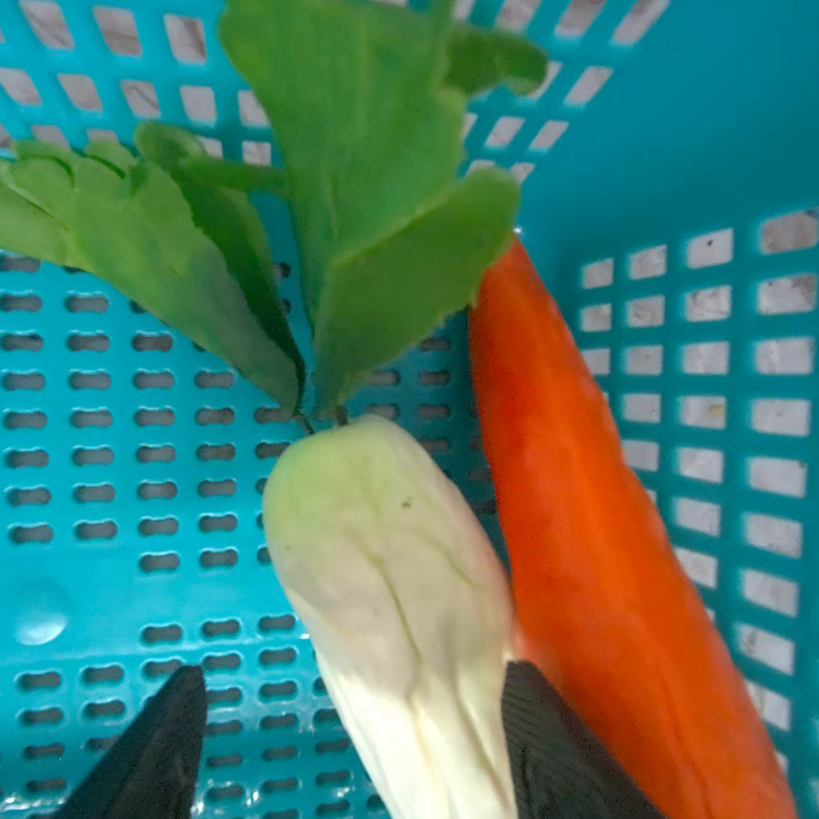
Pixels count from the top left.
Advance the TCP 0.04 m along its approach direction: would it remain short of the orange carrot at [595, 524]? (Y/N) N
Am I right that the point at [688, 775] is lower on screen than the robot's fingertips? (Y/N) Y
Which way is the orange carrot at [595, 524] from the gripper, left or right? right
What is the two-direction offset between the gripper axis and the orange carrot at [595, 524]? 0.050 m right and 0.024 m up
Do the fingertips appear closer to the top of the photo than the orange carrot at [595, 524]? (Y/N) N
